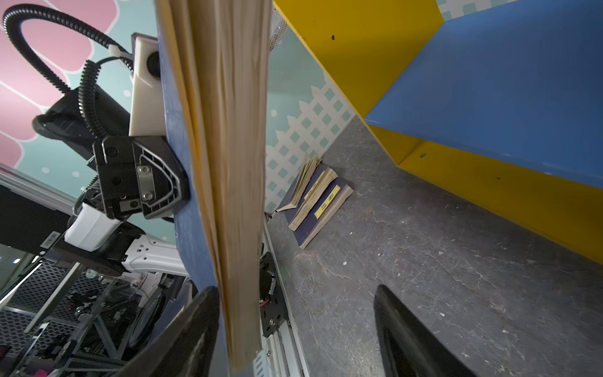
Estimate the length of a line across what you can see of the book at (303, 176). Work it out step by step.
True size ≈ 18.6 cm
Opposite edges: (285, 209), (315, 155)
Apparent size = √((315 − 285)² + (209 − 155)²) = 62 px
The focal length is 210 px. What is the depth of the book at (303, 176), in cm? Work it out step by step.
Depth = focal length × true size / apparent size = 210 × 18.6 / 62 = 63.0 cm
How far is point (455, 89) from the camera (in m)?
0.265
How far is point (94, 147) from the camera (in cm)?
17.2
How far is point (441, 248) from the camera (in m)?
0.310
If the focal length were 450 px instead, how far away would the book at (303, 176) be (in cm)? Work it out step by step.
Depth = focal length × true size / apparent size = 450 × 18.6 / 62 = 135.0 cm
